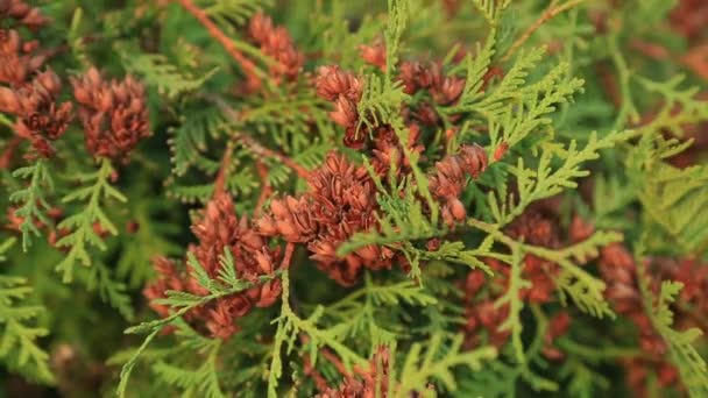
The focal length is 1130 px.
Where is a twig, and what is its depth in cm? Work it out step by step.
Position in the image: (255, 143)
Edge pixels: (209, 98), (306, 177)
Apparent size = √((306 − 209)² + (177 − 98)²) = 125 px
Actual size ≈ 3.2 cm
Distance = focal length × actual size ÷ apparent size = 1130 × 3.2 ÷ 125 = 28.9 cm
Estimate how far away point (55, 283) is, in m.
0.306
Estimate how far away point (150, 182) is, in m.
0.316
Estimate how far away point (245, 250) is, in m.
0.262
